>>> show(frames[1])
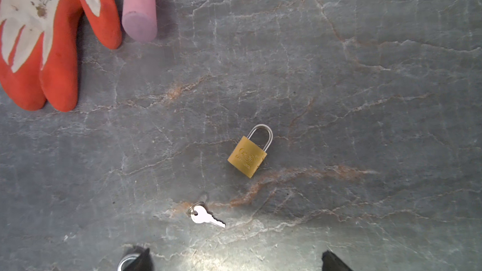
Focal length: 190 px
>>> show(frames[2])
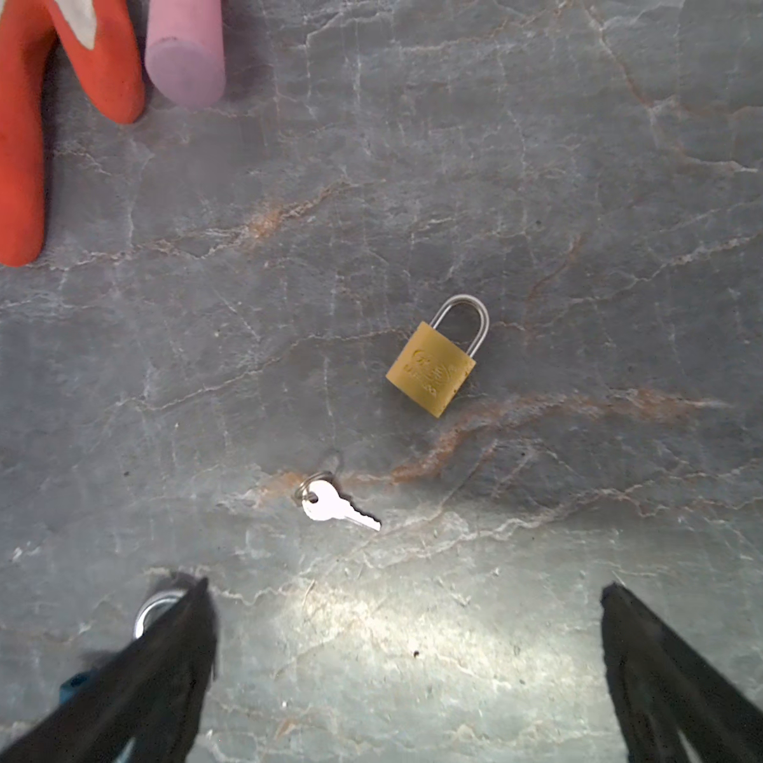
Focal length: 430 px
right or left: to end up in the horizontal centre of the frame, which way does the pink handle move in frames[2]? right
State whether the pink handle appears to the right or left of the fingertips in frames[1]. left
